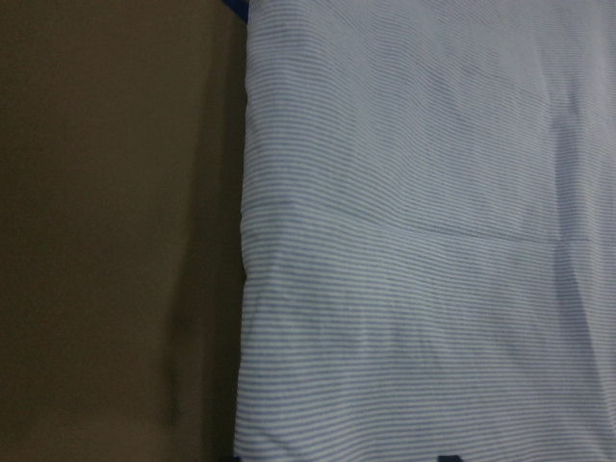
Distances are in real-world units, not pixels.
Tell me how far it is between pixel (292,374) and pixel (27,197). 11.7 cm
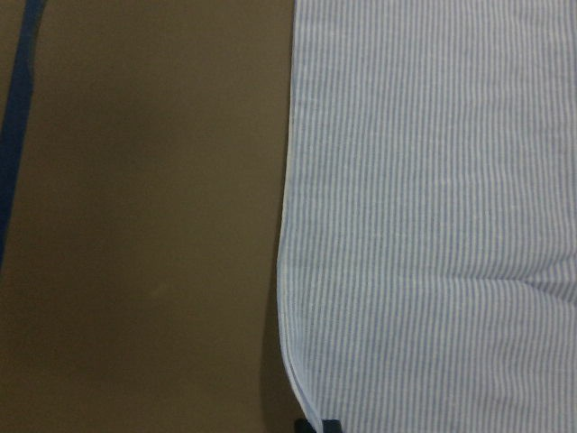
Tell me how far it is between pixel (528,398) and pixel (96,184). 19.8 cm
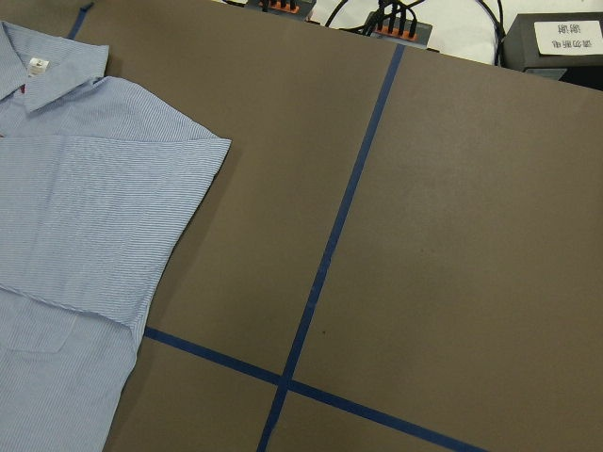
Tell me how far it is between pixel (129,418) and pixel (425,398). 28.4 cm
